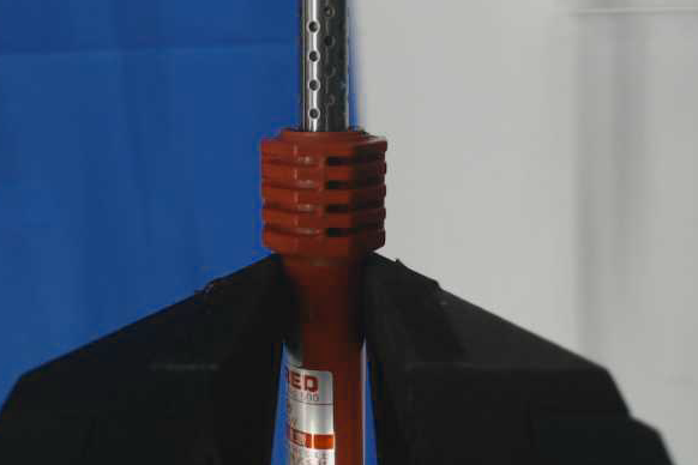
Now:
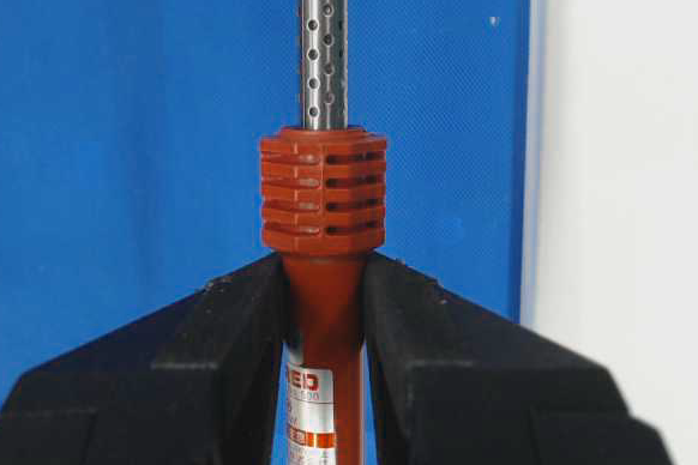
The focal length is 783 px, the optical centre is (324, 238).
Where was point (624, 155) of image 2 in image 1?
out of view
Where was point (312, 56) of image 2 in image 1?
moved
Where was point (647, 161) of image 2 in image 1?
out of view
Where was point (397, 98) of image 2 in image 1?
out of view
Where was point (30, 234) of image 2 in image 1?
out of view
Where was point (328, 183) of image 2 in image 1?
moved
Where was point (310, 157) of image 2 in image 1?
moved
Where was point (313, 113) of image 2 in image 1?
moved
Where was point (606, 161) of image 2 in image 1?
out of view
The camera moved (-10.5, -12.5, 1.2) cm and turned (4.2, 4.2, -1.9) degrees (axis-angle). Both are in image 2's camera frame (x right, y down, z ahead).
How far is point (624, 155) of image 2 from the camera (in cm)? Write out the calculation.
Same point in image 1: out of view, so can't triangulate
Estimated depth: about 28.6 cm
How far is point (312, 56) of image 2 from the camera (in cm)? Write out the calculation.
Same point in image 1: it moved, so can't triangulate
Estimated depth: about 14.9 cm
